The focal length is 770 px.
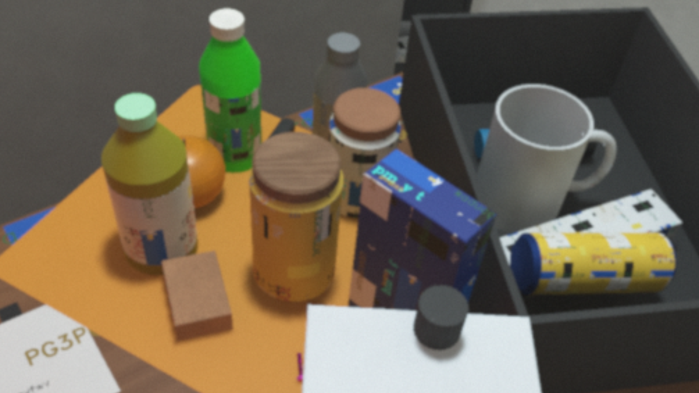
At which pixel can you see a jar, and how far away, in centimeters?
[295,214], 59.5 centimeters

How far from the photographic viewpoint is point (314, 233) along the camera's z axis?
24.34 inches

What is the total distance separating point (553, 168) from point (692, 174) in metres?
0.17

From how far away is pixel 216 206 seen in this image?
760 mm

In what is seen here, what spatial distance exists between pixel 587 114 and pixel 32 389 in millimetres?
539

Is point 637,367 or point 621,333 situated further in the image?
point 637,367

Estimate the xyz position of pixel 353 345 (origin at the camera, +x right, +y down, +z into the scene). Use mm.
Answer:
(2, 84, 426)

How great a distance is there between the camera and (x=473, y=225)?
1.683ft

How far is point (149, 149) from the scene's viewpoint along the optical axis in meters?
0.61

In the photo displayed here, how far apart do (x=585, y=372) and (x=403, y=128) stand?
0.35 metres

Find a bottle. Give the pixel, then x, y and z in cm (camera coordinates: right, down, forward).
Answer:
(231, 92), at (-10.9, -9.6, 71.6)

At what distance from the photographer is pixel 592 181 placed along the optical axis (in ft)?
2.50

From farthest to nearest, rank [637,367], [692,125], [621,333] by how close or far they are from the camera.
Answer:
1. [692,125]
2. [637,367]
3. [621,333]

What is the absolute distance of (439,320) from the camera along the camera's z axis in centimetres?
41.2

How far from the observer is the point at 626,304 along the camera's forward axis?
70.8 centimetres

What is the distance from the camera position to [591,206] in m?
0.79

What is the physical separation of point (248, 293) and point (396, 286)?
16.5 centimetres

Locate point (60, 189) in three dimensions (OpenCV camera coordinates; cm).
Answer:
(-45.2, -1.0, 119.7)

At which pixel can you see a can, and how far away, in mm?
[592, 263], 635 mm
